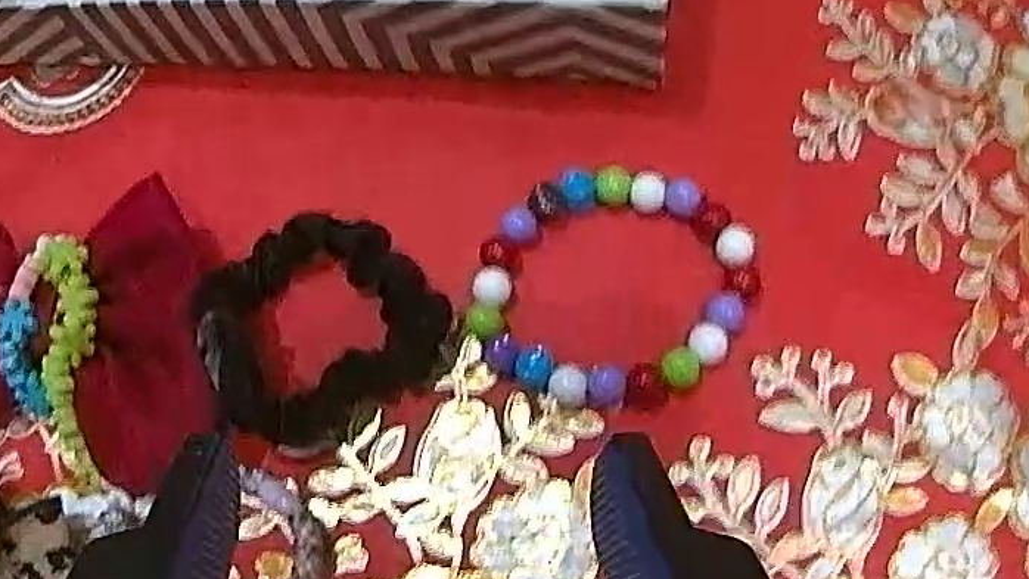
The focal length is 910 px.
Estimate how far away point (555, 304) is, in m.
0.226
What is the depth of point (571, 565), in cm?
19.7
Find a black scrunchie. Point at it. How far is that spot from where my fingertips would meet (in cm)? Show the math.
Where the fingertips would meet: at (410, 478), depth ≈ 12.9 cm
Black scrunchie: at (356, 382), depth ≈ 21.8 cm
Forward = object depth - fingertip depth = 21.8 - 12.9 = 8.9 cm
Right of the fingertips ≈ -1.2 cm
Down from the fingertips ≈ 0.1 cm
Distance = √(forward² + right² + down²) = √(8.9² + (-1.2)² + 0.1²) = 9.0 cm
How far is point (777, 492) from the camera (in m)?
0.193
